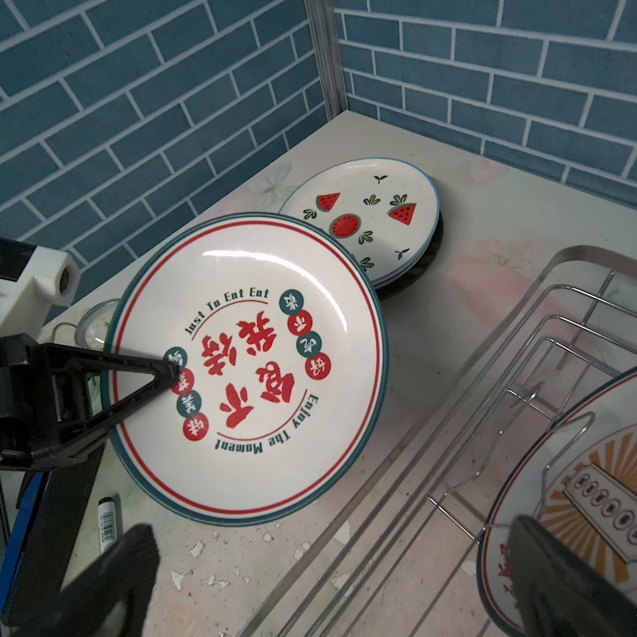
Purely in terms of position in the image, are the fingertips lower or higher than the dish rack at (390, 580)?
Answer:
higher
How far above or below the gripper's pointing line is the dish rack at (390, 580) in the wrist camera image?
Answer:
19.1 cm down
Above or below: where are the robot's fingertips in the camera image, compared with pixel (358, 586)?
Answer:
above
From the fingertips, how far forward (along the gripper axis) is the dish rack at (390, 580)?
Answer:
10.2 cm
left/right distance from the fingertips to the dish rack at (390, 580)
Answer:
5.0 cm to the right
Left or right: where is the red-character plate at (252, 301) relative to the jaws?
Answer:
left
